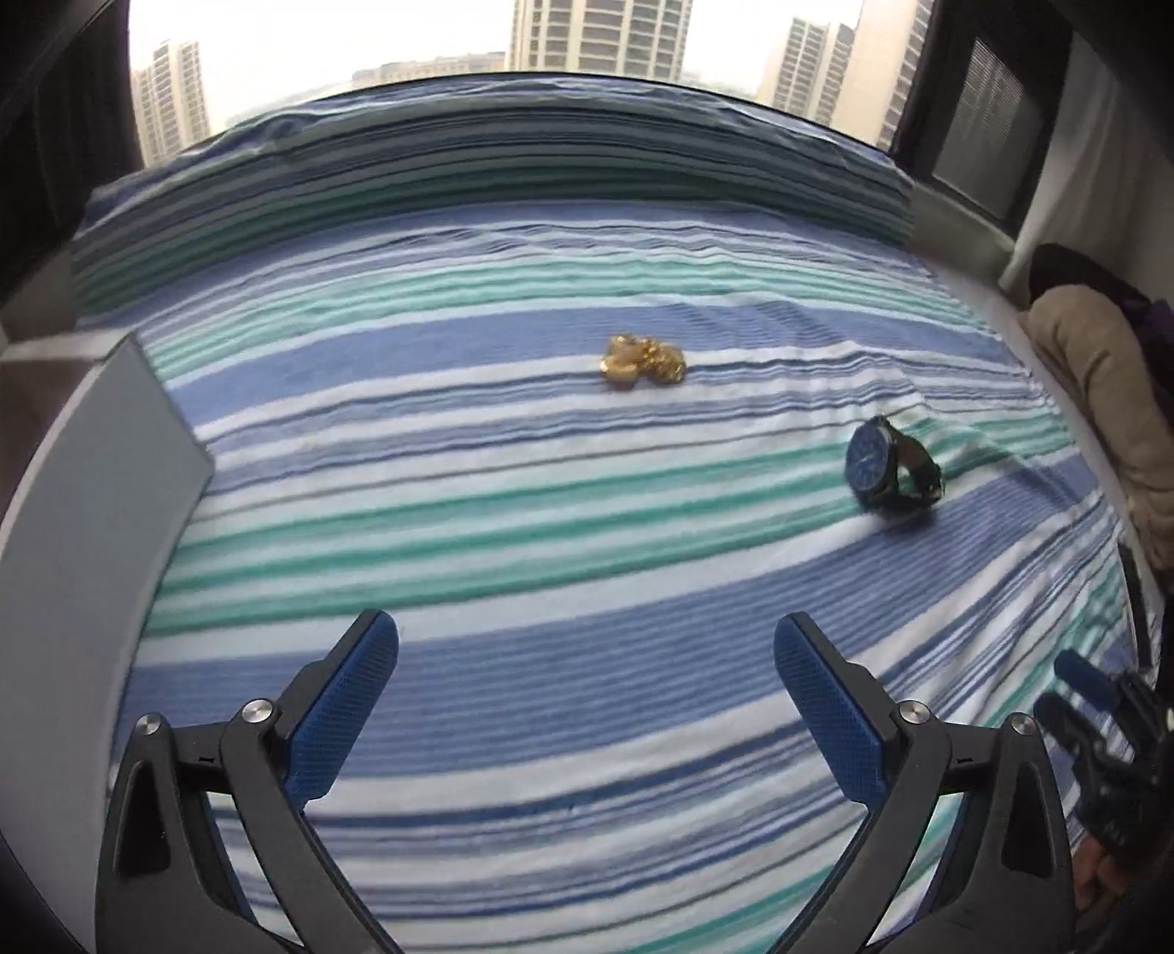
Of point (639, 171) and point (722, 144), point (722, 144) is higher.
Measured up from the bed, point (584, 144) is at 2.2 inches.
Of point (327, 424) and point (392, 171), point (327, 424) is lower.
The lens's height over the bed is 6.7 inches.
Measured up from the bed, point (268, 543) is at 0.0 inches.
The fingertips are 1.7 inches off the bed.
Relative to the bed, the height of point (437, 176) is 1.2 inches.
